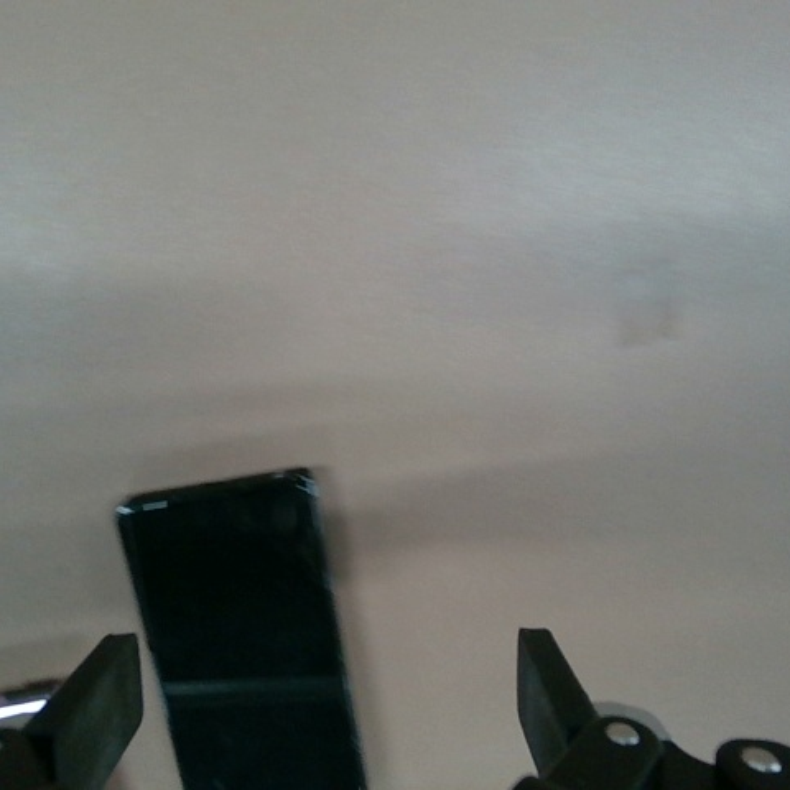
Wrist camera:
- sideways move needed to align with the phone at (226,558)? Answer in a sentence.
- The side offset from the fingertips to the phone at (226,558) works out to 0.042 meters to the left.
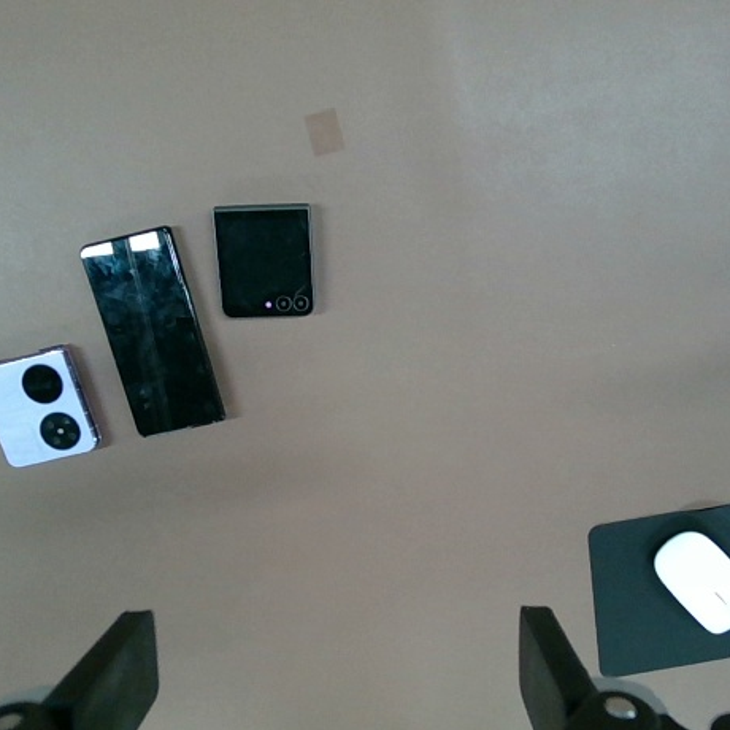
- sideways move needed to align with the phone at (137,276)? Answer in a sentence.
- The side offset from the fingertips to the phone at (137,276) works out to 0.176 meters to the left.
